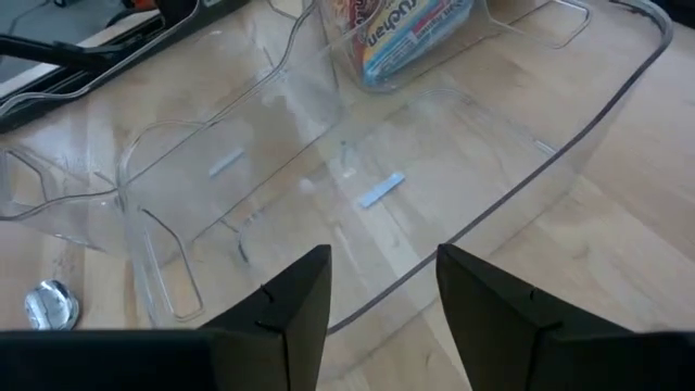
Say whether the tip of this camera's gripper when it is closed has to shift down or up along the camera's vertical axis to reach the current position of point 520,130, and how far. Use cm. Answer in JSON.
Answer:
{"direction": "up", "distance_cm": 6.8}

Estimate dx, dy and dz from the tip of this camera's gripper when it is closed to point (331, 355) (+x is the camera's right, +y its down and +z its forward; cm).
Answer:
(-2.2, 8.0, 10.7)

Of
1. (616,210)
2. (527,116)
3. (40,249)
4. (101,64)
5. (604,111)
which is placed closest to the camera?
(616,210)

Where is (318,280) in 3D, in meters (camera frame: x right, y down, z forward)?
(-0.007, 0.020, 0.082)

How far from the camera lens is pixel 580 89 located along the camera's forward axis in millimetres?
272

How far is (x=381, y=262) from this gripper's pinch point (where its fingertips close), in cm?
13.5

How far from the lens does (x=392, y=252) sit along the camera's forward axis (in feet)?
0.797

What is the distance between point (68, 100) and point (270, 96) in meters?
0.346

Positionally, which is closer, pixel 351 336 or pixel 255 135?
pixel 351 336

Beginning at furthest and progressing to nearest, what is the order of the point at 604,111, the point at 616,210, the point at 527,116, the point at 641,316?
the point at 527,116, the point at 604,111, the point at 616,210, the point at 641,316

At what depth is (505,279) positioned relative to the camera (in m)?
0.078

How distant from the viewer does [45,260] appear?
335mm

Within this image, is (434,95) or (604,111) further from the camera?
(434,95)

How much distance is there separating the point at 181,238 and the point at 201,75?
9.47 inches

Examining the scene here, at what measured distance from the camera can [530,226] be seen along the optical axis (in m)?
0.226

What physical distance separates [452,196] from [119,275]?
0.284 meters

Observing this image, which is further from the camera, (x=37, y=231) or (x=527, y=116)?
(x=37, y=231)

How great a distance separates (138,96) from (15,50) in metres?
0.163

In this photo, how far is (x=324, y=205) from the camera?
0.280m

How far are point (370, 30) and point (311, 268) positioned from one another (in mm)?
288

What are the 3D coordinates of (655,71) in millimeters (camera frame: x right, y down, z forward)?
(230, -94, 262)

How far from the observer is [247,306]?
0.066 meters

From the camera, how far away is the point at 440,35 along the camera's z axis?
1.058ft

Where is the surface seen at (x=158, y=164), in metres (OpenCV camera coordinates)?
(-0.203, -0.033, 0.369)

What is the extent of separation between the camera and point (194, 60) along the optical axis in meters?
0.471

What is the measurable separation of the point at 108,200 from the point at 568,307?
41.4 cm

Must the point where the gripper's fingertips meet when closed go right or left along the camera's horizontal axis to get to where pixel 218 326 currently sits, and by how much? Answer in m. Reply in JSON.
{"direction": "left", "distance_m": 0.032}
